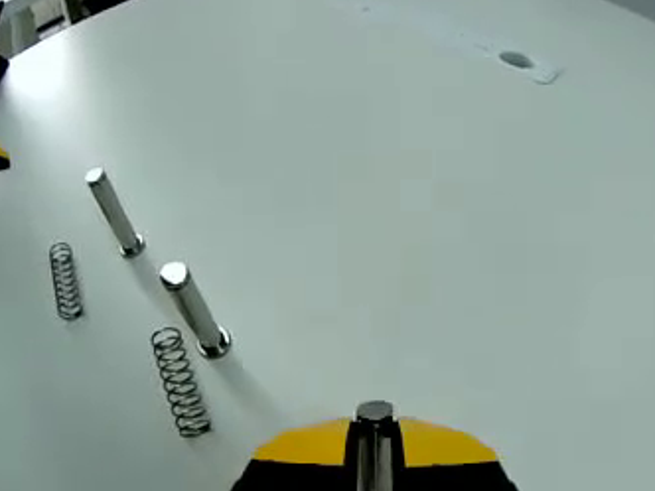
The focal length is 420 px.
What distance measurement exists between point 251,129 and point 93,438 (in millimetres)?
241

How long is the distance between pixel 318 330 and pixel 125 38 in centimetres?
51.7

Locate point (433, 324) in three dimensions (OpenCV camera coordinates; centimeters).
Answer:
(5.1, 3.9, 19.7)

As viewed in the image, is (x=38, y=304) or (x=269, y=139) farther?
(x=269, y=139)

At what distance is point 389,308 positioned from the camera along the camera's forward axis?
0.205m

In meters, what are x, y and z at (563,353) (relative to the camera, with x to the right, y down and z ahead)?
(0.116, 0.056, 0.179)

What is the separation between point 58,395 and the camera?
0.176 meters

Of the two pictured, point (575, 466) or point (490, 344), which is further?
point (490, 344)

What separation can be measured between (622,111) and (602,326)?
0.888 feet

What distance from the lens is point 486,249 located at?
225mm

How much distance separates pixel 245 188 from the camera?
0.266m

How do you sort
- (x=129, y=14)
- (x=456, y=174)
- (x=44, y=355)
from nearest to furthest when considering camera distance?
(x=44, y=355), (x=456, y=174), (x=129, y=14)

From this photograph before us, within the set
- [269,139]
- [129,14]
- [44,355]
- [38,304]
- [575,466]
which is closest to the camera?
[575,466]

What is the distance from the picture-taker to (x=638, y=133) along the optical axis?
0.987 feet

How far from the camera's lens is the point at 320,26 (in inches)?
17.58

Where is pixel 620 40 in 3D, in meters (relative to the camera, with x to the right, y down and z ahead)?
(0.446, -0.318, 0.468)

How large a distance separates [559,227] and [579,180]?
5.8 centimetres

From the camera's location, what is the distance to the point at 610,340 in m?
0.180

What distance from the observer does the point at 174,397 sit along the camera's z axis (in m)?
0.178

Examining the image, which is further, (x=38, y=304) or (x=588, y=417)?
(x=38, y=304)

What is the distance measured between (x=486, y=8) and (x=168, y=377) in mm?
601

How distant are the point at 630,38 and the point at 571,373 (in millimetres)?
624

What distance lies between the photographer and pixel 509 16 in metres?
0.487
